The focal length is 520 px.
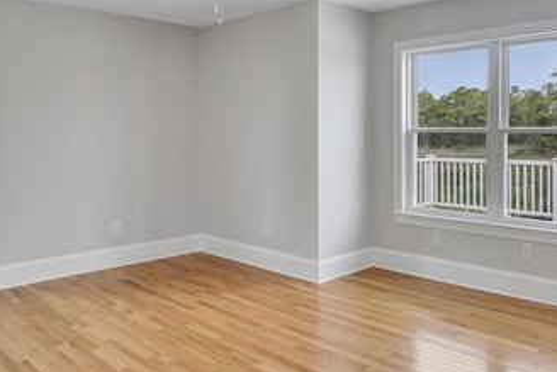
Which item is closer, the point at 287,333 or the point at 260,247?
the point at 287,333

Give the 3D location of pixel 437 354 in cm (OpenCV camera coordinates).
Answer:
(99, 103, 319)

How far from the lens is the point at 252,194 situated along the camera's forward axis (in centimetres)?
556

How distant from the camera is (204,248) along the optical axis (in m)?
6.28

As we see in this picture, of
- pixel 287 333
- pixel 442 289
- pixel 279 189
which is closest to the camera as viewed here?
pixel 287 333

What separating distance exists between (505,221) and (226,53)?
341 cm

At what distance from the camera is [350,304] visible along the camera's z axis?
165 inches

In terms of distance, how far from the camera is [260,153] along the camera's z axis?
5.39 meters

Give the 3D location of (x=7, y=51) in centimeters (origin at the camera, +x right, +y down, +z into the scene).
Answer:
(-233, -121, 499)

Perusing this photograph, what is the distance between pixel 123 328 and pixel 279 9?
121 inches

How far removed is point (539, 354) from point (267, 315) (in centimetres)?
195

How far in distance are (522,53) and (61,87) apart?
4248mm

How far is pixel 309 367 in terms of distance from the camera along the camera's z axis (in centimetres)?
316

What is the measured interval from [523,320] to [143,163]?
4095 mm

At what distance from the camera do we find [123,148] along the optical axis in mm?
5742

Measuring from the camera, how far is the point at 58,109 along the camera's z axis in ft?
17.4

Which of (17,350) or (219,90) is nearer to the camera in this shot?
(17,350)

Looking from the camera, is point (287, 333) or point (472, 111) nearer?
point (287, 333)

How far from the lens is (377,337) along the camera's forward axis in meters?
3.53

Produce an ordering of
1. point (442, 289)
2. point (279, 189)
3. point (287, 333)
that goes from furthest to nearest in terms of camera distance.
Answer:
point (279, 189) → point (442, 289) → point (287, 333)

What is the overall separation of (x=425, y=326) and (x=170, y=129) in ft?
12.0

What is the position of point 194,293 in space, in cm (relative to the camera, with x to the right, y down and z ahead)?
(-67, 89, 475)

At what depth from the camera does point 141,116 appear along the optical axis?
5.82 metres
